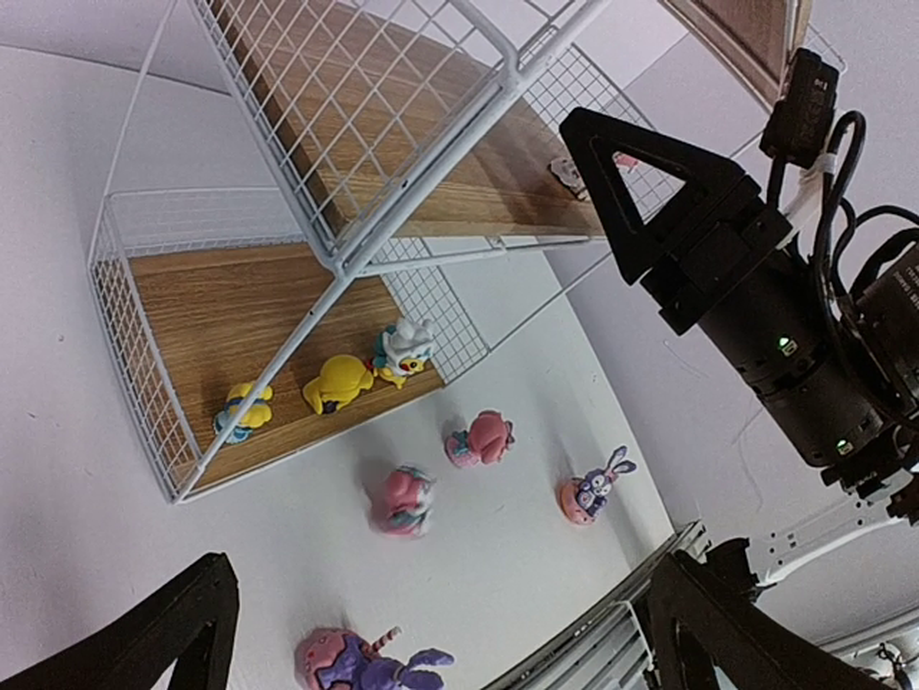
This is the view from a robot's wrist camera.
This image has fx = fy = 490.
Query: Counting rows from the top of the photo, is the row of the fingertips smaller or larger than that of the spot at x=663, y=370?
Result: larger
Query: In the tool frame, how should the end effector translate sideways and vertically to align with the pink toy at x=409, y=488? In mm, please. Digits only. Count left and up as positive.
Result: [27, -170]
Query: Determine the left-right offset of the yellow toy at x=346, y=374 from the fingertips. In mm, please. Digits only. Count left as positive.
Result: 73
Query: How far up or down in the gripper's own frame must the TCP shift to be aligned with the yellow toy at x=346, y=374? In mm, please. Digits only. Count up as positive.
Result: -89
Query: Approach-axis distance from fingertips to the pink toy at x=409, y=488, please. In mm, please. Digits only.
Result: 214
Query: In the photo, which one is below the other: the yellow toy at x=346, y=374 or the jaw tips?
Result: the jaw tips
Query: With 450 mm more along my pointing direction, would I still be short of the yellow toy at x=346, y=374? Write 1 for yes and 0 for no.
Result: 0
